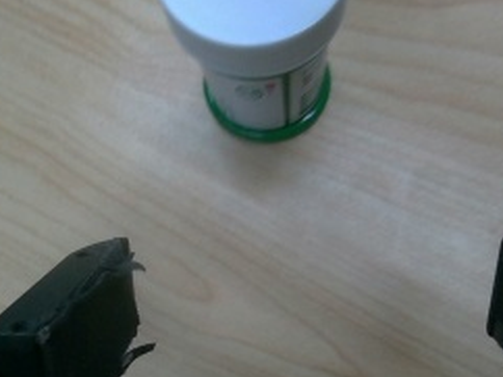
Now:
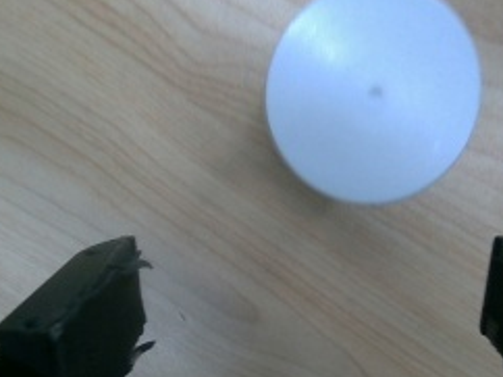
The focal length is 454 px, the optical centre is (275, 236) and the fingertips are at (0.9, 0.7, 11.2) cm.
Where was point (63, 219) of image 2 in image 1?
[12, 209]
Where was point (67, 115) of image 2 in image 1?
[23, 112]
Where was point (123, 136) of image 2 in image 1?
[73, 125]
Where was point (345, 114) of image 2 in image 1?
out of view
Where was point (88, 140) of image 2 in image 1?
[40, 131]
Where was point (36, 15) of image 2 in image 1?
[3, 36]
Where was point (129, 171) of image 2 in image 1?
[78, 156]
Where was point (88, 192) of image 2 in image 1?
[38, 180]
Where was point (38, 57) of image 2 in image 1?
[2, 67]
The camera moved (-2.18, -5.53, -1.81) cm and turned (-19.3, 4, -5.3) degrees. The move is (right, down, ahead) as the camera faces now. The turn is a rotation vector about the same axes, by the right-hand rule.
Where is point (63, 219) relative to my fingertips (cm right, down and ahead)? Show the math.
In image 1: (12, 209)
Lens distortion: small
Without the rotation = (12, 209) rotated by (19.3, -4, 5.3) degrees = (-48, 10)
Shift in y = 10 - 219 = -209 px
Pixels from centre = 10 - 236 = -226 px
Depth = (focal length * move down - pixels from centre * move ahead) / shift = (454 * (-5.53) - (-226) * (-1.81)) / (-209) = (-2510.62 - 409.06) / (-209) = -2919.68 / (-209) = 14.0 cm
Right of the camera = (x - centre x) * depth / focal length = (63 - 275) * 14.0 / 454 = -6.5 cm
Down from the camera = (y - centre y) * depth / focal length = (219 - 236) * 14.0 / 454 = -0.5 cm
Offset = (right, down, depth) - fingertips = (-6.5, -0.5, 14.0) - (0.9, 0.7, 11.2) = (-7.4, -1.2, 2.8) cm
Between the fingers? no
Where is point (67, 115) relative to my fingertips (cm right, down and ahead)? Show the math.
In image 1: (23, 112)
Lens distortion: small
Without the rotation = (23, 112) rotated by (19.3, -4, 5.3) degrees = (-50, -121)
Shift in y = -121 - 115 = -236 px
Pixels from centre = -121 - 236 = -357 px
Depth = (focal length * move down - pixels from centre * move ahead) / shift = (454 * (-5.53) - (-357) * (-1.81)) / (-236) = (-2510.62 - 646.17) / (-236) = -3156.79 / (-236) = 13.4 cm
Right of the camera = (x - centre x) * depth / focal length = (67 - 275) * 13.4 / 454 = -6.1 cm
Down from the camera = (y - centre y) * depth / focal length = (115 - 236) * 13.4 / 454 = -3.6 cm
Offset = (right, down, depth) - fingertips = (-6.1, -3.6, 13.4) - (0.9, 0.7, 11.2) = (-7.0, -4.3, 2.2) cm
Between the fingers? no
